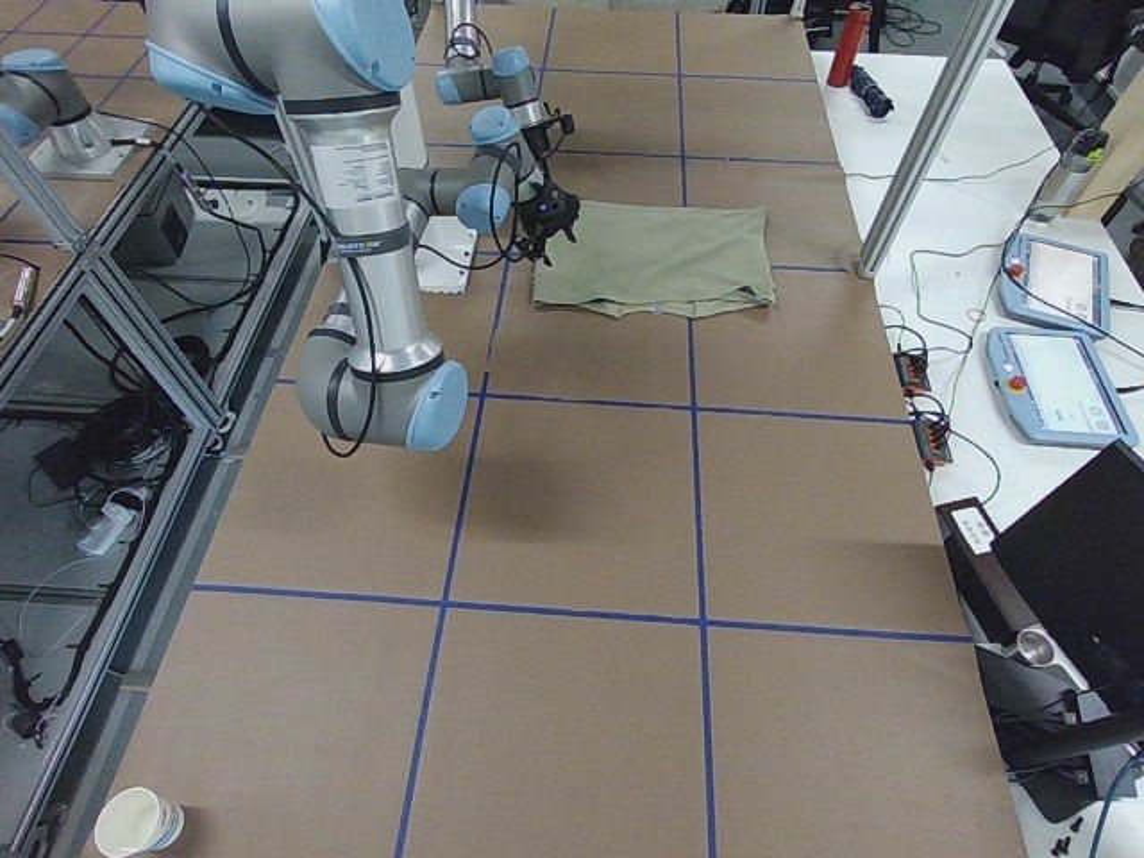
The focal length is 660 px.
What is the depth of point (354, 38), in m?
0.59
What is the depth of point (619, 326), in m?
1.35
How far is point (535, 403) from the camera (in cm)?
124.1
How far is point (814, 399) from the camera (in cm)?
125.4
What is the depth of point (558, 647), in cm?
98.1
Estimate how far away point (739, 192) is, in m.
1.61
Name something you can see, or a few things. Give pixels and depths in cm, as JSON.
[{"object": "black laptop", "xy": [1075, 558], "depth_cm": 87.5}, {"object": "red cylinder bottle", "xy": [853, 27], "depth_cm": 195.0}, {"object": "aluminium frame post", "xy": [984, 27], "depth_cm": 101.1}]
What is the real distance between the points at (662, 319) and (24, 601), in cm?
182.1
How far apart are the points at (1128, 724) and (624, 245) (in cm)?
115.5
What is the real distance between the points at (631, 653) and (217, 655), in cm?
61.3
